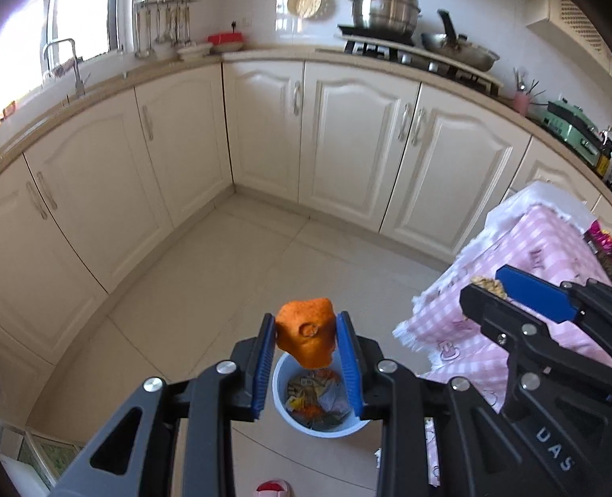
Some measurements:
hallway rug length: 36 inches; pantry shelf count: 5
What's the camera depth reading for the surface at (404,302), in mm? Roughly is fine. 918 mm
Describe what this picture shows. A black gripper with blue-lined fingers holds an orange, peel-like item above a small bin of waste on the tiled floor of a kitchen with white cabinets.
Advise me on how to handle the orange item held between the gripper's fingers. Grip it gently so it isn't crushed, and let go only once it's over the bin.
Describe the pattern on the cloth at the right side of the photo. It has a pink and white checked pattern with a ruffled white edge.
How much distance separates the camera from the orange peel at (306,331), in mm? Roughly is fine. 113 mm
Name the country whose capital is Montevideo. Uruguay
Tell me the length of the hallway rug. 36 inches
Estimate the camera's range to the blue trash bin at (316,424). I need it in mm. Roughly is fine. 537 mm
